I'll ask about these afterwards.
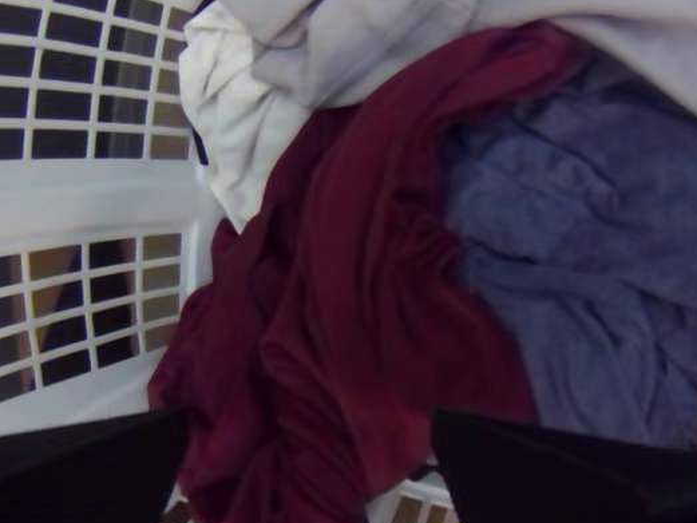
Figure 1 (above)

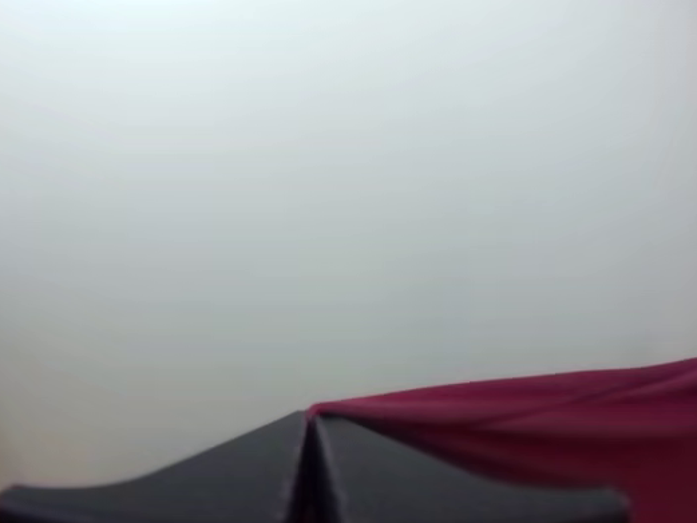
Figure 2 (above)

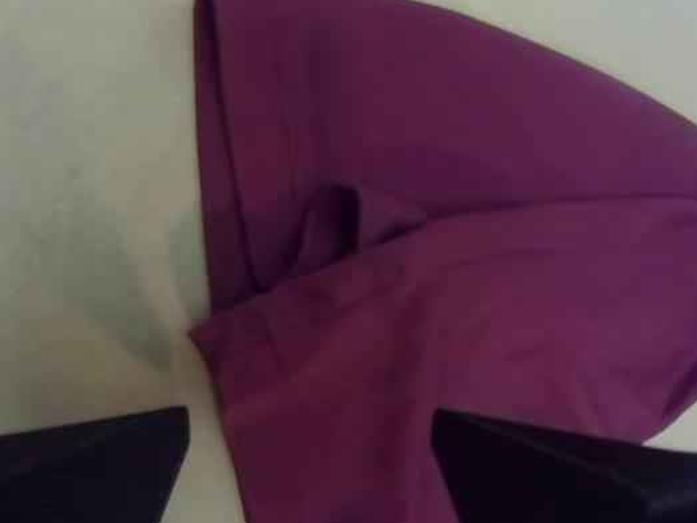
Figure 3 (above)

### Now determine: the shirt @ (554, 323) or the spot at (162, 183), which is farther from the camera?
The shirt @ (554, 323)

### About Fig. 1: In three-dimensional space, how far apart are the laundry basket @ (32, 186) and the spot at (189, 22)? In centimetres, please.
14.0 cm

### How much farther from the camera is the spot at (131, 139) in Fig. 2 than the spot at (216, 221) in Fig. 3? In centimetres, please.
46.5 cm

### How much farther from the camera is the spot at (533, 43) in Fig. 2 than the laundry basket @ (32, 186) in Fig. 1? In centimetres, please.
48.4 cm

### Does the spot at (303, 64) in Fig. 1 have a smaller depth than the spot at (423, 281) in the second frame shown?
Yes

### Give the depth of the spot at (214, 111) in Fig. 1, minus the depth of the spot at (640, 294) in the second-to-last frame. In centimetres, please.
-48.1 cm

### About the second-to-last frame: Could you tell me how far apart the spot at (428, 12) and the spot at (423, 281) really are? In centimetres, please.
42.1 cm

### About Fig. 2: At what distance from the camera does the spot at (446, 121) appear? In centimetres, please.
65.6 cm

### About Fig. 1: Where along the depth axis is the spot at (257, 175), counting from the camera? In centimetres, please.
26.1 cm

